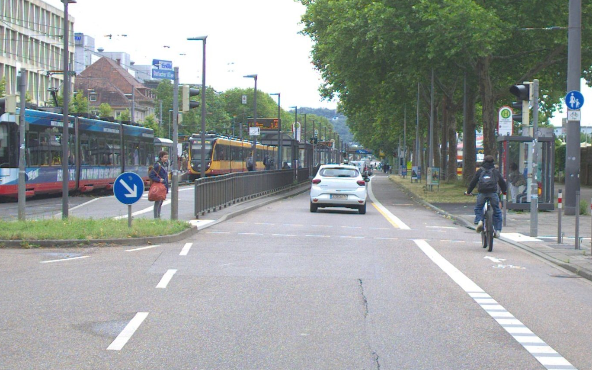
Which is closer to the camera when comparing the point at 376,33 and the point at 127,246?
the point at 127,246

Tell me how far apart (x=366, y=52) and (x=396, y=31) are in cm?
330

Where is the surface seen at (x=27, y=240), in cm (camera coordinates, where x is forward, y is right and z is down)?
(2504, -452, 93)

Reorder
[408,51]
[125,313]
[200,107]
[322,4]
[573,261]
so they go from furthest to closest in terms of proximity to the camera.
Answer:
[408,51] → [322,4] → [200,107] → [573,261] → [125,313]

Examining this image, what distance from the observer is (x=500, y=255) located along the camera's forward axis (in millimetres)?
26496

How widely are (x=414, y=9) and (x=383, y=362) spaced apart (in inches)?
1954

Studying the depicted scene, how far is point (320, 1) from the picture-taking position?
224 feet

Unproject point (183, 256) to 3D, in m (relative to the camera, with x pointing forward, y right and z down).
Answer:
(23.98, -1.81, 1.15)

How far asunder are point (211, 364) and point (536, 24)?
5221 cm

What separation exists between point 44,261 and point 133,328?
8432 mm

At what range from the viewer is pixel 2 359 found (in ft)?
38.4

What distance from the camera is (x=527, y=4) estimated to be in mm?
61937

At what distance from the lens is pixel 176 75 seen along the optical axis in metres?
32.9

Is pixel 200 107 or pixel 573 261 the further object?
pixel 200 107

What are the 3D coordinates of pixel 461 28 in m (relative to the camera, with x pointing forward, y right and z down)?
(58.45, 6.55, -6.15)

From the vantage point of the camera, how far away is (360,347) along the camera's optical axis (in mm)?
13201

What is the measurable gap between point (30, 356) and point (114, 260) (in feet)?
35.7

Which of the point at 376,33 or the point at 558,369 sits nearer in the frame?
the point at 558,369

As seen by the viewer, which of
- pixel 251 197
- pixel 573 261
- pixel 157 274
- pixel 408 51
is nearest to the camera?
pixel 157 274

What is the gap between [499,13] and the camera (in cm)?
5824

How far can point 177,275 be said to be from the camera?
20.4 metres

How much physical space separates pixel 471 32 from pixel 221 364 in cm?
4817

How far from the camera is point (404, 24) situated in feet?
206
